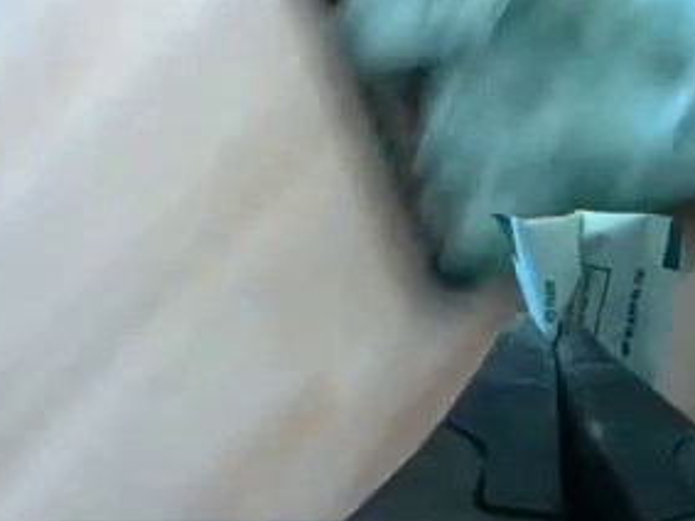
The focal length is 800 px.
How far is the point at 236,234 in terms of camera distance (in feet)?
0.866

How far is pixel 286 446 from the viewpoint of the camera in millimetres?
247

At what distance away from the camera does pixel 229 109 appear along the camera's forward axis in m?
0.272

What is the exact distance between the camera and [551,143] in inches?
7.83

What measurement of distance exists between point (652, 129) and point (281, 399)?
0.136m

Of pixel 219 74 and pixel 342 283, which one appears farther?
pixel 219 74

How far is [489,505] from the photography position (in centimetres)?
6.1

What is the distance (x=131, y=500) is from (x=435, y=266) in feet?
0.393

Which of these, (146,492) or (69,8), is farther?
(69,8)

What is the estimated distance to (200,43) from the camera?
0.920 feet

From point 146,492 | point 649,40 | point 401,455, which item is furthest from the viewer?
point 146,492

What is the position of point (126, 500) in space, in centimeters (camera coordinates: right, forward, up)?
(-6.7, 26.3, -7.4)

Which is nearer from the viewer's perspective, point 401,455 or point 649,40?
point 649,40

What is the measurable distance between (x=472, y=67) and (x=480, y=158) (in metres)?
0.024

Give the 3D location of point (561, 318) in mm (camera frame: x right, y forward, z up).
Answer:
(30, 107, -8)

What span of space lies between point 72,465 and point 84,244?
71 mm

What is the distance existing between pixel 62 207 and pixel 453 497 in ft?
0.824

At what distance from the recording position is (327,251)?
0.252 meters

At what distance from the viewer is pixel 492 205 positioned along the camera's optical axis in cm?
20.7

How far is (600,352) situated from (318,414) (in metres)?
0.160

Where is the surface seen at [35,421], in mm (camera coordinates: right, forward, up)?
(-99, 279, -52)

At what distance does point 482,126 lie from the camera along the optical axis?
0.676 feet

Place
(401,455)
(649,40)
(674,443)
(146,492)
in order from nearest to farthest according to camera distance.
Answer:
(674,443), (649,40), (401,455), (146,492)
